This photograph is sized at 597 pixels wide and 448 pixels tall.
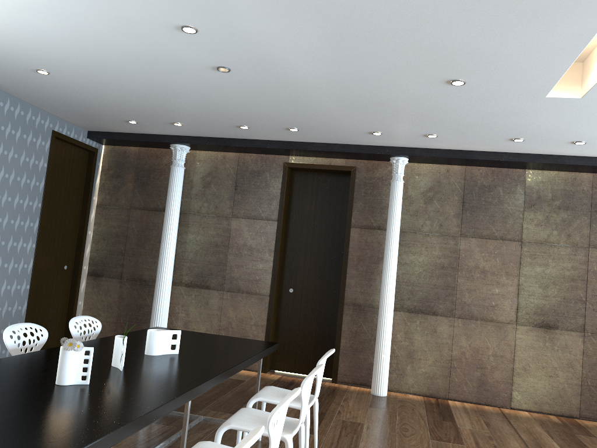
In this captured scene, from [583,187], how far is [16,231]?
6730 millimetres

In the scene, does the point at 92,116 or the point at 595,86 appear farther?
the point at 92,116

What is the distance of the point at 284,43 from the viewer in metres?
3.68

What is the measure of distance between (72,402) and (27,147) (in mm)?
4657

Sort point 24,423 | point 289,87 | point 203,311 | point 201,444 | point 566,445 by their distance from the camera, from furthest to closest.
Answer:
point 203,311
point 566,445
point 289,87
point 201,444
point 24,423

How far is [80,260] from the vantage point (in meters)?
7.21

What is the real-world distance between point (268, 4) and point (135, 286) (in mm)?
5098

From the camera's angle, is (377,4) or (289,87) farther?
(289,87)

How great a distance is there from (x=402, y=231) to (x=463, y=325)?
54.1 inches

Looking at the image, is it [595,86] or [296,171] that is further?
[296,171]

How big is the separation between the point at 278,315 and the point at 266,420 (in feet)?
12.3

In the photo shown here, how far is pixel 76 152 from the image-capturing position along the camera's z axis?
7077 mm

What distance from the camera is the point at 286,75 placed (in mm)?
4302

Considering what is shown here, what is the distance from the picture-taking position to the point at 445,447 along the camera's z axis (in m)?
4.51

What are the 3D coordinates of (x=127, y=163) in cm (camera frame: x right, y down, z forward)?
(-247, -88, 746)

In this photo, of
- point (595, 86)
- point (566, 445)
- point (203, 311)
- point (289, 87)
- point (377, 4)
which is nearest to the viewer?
point (377, 4)

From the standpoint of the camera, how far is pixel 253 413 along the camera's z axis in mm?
3379

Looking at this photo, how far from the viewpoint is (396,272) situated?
21.5 ft

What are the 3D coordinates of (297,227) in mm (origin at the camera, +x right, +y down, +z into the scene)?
(-20, 44, 7117)

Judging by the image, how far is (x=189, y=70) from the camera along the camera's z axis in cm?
442

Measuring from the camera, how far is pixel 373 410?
18.0ft

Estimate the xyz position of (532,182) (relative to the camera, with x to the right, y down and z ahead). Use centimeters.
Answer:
(288, -51, 635)

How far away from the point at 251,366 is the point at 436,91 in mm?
4266
